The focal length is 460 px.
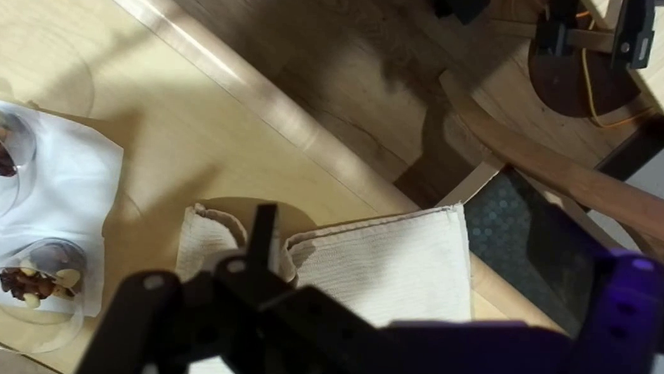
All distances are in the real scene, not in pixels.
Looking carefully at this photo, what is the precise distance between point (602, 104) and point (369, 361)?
5.094 feet

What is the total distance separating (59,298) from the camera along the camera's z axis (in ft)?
1.532

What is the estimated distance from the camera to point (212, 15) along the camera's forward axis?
1108 mm

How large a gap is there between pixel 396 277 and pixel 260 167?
7.62 inches

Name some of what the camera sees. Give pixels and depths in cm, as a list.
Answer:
- bag (85,201): 42.3 cm

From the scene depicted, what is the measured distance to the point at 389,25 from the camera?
46.62 inches

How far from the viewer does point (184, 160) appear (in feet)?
1.375

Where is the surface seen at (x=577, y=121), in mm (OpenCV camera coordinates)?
(726, -195, 1394)

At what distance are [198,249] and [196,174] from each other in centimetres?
7.7

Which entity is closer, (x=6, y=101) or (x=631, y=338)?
(x=631, y=338)

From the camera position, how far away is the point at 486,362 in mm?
88

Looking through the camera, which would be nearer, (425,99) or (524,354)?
(524,354)

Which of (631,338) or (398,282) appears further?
(398,282)

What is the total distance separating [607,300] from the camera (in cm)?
9.7

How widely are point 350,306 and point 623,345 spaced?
1.456 ft

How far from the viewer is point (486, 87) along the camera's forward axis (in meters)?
1.297

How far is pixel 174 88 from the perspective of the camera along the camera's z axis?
1.278 ft

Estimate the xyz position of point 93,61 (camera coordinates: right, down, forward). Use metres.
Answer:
(-0.192, -0.101, 0.367)
